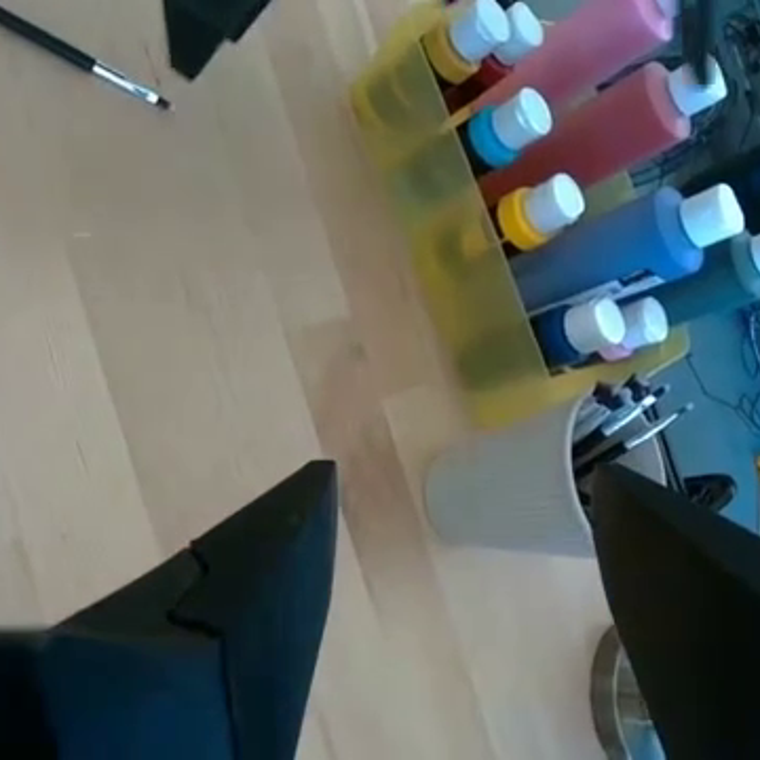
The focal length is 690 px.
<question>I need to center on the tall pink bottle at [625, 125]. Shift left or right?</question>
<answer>Right.</answer>
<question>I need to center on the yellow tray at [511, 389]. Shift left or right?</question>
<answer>Right.</answer>
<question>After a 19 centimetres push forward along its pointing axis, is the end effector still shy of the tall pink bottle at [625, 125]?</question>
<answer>Yes.</answer>
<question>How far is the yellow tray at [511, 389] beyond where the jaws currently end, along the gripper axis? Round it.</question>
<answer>Roughly 27 centimetres.</answer>
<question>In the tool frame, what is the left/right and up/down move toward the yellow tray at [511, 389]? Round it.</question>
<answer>5 centimetres right and 9 centimetres down.</answer>
